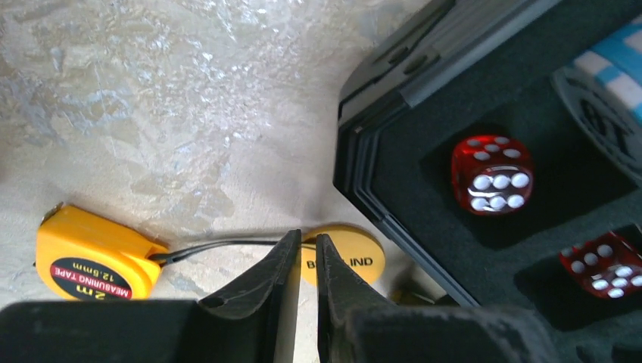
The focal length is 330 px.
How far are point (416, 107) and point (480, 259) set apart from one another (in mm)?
53

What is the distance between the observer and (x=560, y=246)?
0.296ft

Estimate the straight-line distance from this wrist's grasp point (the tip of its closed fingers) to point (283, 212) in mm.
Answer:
19

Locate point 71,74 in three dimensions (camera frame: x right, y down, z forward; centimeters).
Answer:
(-9.7, -4.2, 12.4)

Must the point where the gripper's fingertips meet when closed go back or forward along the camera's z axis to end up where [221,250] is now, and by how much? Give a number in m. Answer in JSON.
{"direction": "forward", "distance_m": 0.029}

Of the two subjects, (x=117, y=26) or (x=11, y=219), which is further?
(x=11, y=219)

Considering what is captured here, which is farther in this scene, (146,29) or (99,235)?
(99,235)

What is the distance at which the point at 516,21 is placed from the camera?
0.059 m

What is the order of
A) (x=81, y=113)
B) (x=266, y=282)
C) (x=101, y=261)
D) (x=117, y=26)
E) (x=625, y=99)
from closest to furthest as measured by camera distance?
(x=625, y=99)
(x=266, y=282)
(x=117, y=26)
(x=81, y=113)
(x=101, y=261)

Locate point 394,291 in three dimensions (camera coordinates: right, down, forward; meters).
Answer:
(0.039, 0.062, 0.186)

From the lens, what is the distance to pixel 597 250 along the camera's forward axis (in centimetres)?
10.5

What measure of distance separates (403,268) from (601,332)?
0.084m

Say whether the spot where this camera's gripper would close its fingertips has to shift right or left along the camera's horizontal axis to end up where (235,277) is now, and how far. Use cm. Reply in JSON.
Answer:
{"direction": "left", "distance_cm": 4.5}

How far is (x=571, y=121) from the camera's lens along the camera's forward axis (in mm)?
91

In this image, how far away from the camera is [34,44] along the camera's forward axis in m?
0.118

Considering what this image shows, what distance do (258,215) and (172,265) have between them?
0.229 ft

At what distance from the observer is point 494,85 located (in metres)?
0.066

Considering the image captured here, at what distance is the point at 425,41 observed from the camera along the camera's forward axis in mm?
77

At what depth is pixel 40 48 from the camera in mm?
119

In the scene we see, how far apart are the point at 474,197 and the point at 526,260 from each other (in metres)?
0.026

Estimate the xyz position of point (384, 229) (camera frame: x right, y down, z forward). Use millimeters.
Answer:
(16, 13, 89)

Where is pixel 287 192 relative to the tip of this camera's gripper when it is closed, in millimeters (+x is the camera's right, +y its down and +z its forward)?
(-10, -20, 3)

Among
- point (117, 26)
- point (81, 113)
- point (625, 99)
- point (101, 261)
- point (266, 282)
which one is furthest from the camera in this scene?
point (101, 261)

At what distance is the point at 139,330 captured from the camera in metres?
0.031

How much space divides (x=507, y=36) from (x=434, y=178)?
0.037m

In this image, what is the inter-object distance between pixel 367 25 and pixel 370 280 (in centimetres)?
12.8
